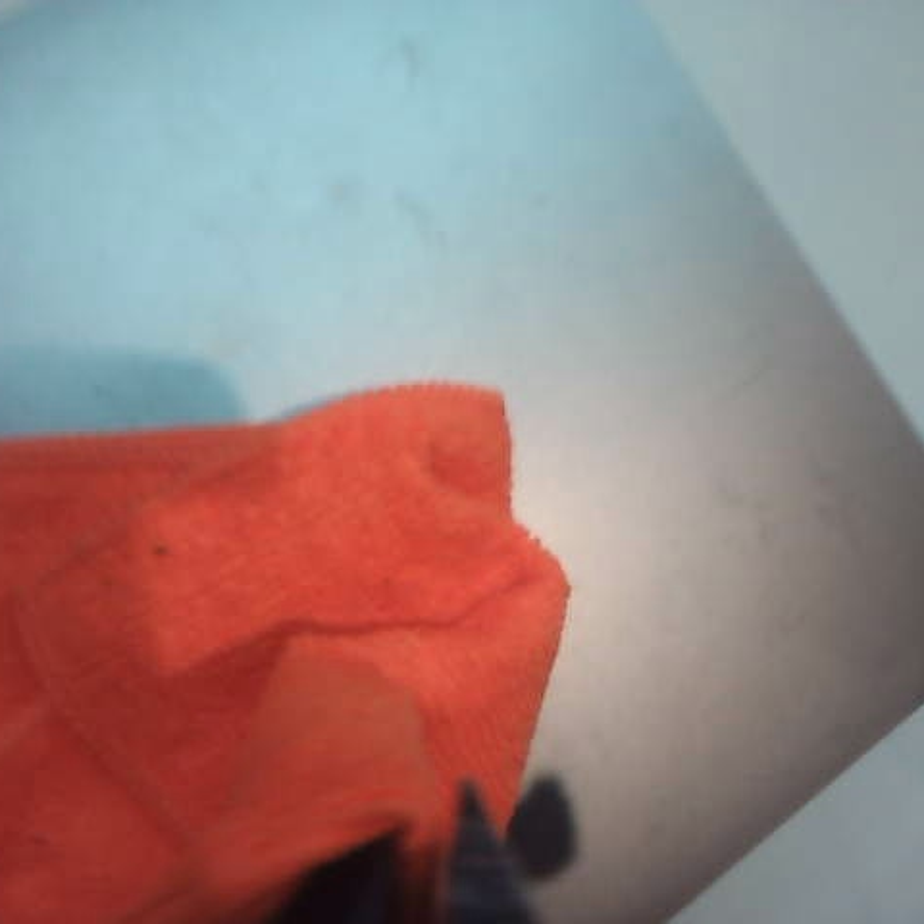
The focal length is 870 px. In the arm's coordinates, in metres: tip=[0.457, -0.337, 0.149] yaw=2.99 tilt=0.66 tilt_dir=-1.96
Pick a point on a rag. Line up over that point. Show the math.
Rag: pixel (230, 616)
Where the gripper would land: (402, 741)
Error right in the picture ≈ -0.029 m
Error up in the picture ≈ 0.018 m
Picture right, in the arm's axes = (cos(yaw), sin(yaw)) = (cos(2.99), sin(2.99)) = (-0.989, 0.151)
Picture up, in the arm's axes = (-sin(yaw), cos(yaw)) = (-0.151, -0.989)
Move = error right × picture right + error up × picture up = -0.029 × (-0.989, 0.151) + 0.018 × (-0.151, -0.989) = (0.026, -0.022) m
New position = tip + move = (0.457, -0.337) + (0.026, -0.022) = (0.483, -0.359) m
Length of the move = √(0.026² + (-0.022)²) = 0.034 m
Lined up before the move (within 0.02 m)? 0.034 ≥ 0.02, so no
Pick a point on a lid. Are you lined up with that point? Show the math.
Lid: pixel (747, 484)
Where the gripper would land: (402, 741)
Error right in the picture ≈ 0.076 m
Error up in the picture ≈ 0.049 m
Picture right, in the arm's axes = (cos(yaw), sin(yaw)) = (cos(2.99), sin(2.99)) = (-0.989, 0.151)
Picture up, in the arm's axes = (-sin(yaw), cos(yaw)) = (-0.151, -0.989)
Move = error right × picture right + error up × picture up = 0.076 × (-0.989, 0.151) + 0.049 × (-0.151, -0.989) = (-0.083, -0.037) m
New position = tip + move = (0.457, -0.337) + (-0.083, -0.037) = (0.374, -0.374) m
Length of the move = √((-0.083)² + (-0.037)²) = 0.091 m
Lined up (within 0.02 m)? 0.091 ≥ 0.02, so no
